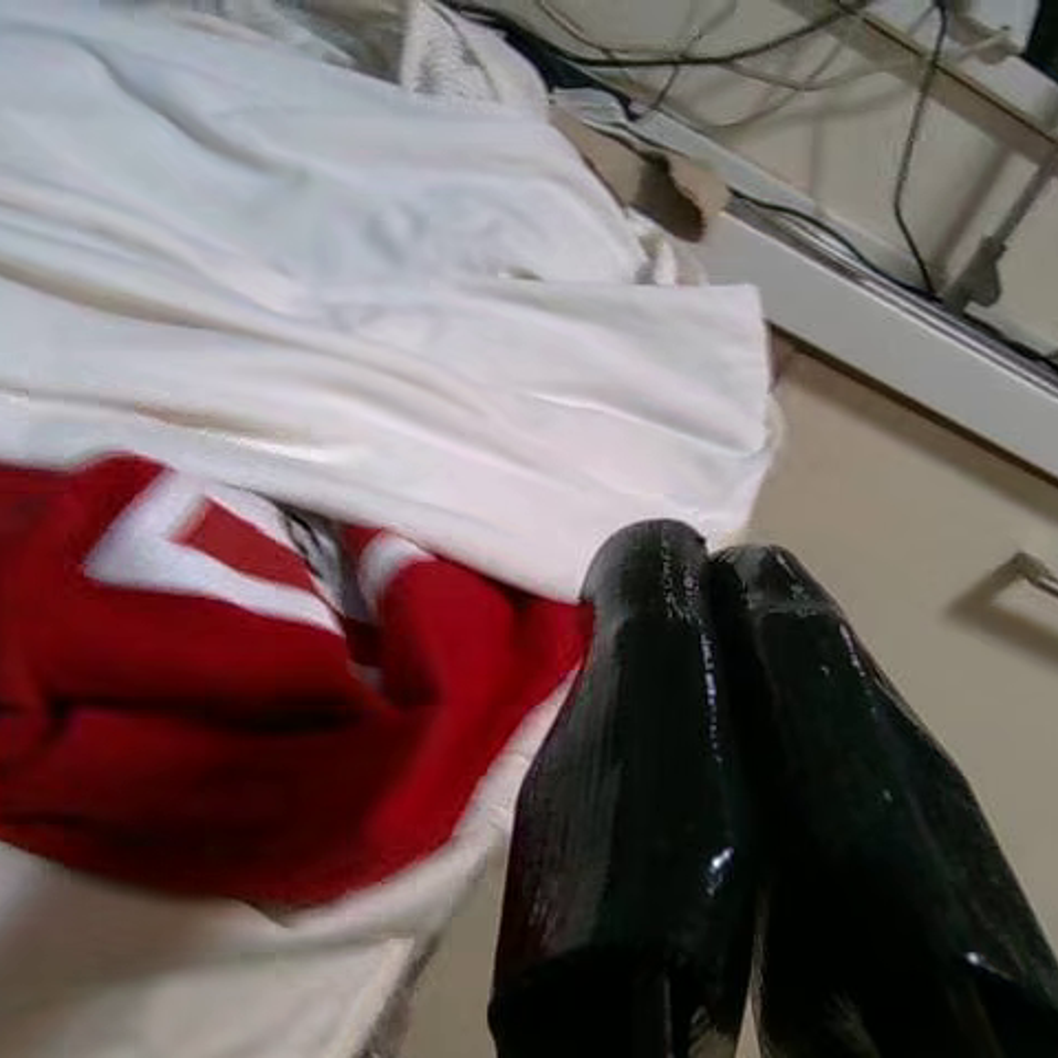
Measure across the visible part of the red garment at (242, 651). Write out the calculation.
Real size ~ 6.4 cm
Edges: (217, 893), (258, 499)
Apparent size = sqrt((258 - 217)**2 + (893 - 499)**2) = 396 px
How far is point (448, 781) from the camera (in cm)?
16.3
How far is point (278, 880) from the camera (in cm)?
14.6
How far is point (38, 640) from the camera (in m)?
0.121
